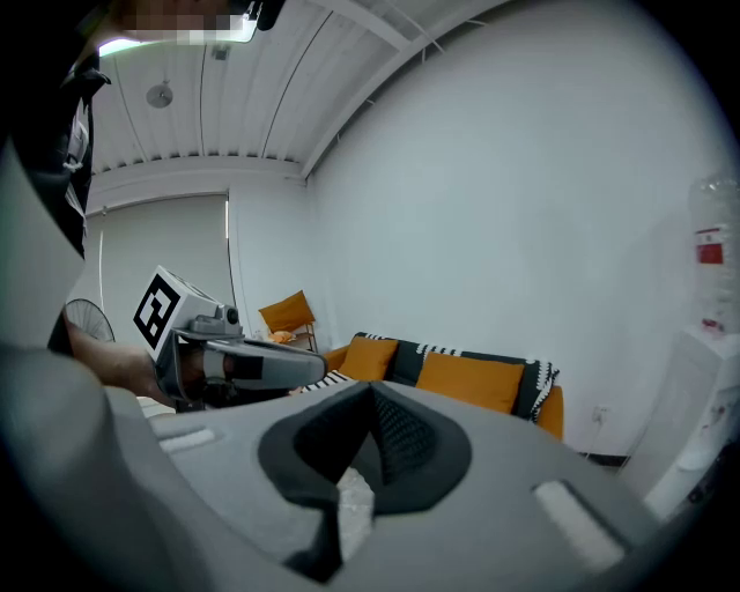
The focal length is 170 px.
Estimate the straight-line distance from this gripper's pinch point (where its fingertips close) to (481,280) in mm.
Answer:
888

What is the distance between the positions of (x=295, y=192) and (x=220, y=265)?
1241 mm

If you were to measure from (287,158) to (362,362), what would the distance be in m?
2.474

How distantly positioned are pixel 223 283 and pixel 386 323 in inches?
66.76

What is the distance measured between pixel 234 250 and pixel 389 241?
1.582m

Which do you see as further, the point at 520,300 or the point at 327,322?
the point at 327,322

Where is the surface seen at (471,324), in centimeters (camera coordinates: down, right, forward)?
(15.4, 53.3, 84.9)

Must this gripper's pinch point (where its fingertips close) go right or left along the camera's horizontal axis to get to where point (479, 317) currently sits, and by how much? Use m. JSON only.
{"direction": "right", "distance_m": 0.565}

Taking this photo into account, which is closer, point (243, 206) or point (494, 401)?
point (494, 401)

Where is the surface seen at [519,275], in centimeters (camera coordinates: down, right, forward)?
(-8.9, 67.3, 64.8)

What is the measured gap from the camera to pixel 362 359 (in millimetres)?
1286

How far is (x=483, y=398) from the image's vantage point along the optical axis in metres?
0.630

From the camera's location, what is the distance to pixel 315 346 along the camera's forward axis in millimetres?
1886

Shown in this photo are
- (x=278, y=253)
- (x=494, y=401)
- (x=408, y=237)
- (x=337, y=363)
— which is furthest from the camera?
(x=278, y=253)

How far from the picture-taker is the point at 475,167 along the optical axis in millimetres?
694

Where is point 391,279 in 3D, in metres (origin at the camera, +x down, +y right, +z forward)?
(-0.114, 0.143, 1.216)

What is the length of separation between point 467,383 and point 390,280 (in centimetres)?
79.7

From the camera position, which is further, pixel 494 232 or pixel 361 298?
pixel 361 298

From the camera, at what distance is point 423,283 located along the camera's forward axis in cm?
103.5

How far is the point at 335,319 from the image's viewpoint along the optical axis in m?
1.840

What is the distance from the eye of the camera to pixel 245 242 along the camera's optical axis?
158.1 centimetres

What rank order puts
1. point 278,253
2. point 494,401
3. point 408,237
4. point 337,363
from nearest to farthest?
point 494,401, point 408,237, point 337,363, point 278,253

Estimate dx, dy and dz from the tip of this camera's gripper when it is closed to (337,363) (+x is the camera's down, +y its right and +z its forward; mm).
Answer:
(524, -280, 1299)

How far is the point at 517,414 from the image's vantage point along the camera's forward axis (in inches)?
22.77

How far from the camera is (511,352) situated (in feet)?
2.299

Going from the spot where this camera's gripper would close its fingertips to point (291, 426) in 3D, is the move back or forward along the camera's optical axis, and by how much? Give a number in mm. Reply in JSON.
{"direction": "back", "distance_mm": 49}

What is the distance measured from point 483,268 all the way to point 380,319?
31.81 inches
